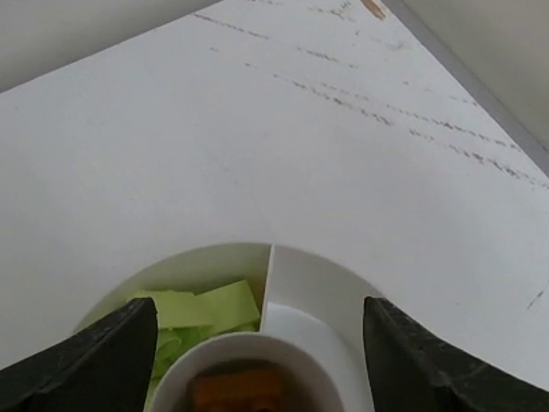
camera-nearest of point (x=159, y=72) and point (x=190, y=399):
point (x=190, y=399)
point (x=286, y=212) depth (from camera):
32.1cm
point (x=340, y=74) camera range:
37.5cm
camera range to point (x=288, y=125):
35.2cm
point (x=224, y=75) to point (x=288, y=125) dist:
5.8cm
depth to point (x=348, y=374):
25.6cm
